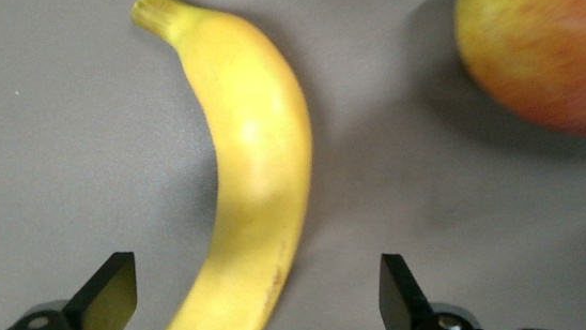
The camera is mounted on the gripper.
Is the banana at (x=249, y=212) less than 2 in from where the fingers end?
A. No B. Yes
B.
